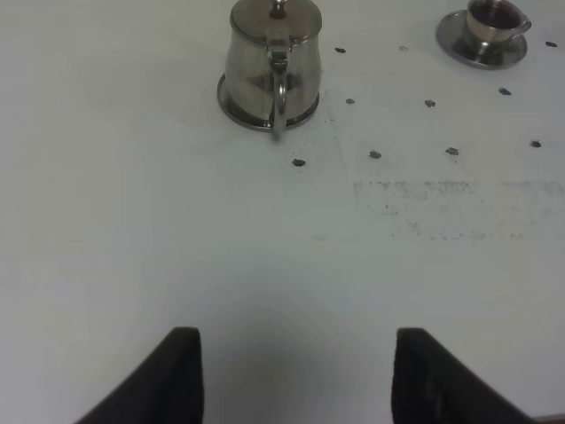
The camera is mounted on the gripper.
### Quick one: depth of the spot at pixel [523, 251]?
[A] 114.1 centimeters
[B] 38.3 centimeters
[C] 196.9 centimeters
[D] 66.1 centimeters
[B]

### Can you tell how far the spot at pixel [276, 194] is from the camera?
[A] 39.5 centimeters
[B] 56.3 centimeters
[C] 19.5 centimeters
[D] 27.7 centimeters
[A]

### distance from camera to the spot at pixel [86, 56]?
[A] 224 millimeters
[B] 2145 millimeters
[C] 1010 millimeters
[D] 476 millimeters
[D]

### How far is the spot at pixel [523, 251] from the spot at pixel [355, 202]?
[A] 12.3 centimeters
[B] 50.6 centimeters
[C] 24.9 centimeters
[A]

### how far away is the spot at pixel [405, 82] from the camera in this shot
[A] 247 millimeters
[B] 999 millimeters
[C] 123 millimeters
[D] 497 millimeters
[D]

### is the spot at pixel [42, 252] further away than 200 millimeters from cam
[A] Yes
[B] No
[A]

